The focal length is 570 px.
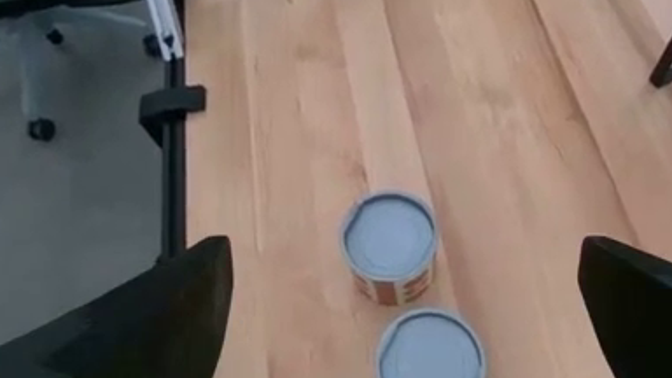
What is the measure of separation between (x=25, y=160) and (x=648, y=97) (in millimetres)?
1603

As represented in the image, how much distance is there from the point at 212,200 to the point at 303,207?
0.249 feet

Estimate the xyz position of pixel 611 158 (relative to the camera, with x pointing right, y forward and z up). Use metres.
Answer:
(0.216, 0.433, 0.024)

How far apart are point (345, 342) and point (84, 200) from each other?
4.253 ft

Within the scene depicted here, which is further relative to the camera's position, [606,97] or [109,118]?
[109,118]

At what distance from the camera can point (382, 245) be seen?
37.5 cm

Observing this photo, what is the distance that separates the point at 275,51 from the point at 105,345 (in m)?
0.49

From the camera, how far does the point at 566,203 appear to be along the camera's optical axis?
0.42 metres

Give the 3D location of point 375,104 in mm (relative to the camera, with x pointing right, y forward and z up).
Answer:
(34, 488, 74)

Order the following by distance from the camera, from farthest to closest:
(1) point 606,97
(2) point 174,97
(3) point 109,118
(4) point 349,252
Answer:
1. (3) point 109,118
2. (2) point 174,97
3. (1) point 606,97
4. (4) point 349,252

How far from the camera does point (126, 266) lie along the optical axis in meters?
1.40

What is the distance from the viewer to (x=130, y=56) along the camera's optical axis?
173.5cm

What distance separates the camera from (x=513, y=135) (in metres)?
0.46

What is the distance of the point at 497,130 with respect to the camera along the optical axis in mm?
459

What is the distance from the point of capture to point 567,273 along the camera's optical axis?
39.8 centimetres

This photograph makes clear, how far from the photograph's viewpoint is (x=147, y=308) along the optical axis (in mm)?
75

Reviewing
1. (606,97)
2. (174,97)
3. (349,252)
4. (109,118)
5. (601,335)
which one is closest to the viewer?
(601,335)

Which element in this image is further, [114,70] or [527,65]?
[114,70]

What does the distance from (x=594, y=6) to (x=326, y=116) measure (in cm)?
26.9

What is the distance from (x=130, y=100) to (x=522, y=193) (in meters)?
1.45

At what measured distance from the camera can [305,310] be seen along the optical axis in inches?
16.27

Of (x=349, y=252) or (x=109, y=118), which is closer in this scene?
(x=349, y=252)

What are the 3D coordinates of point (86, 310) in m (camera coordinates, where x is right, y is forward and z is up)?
(-0.032, 0.075, -0.016)
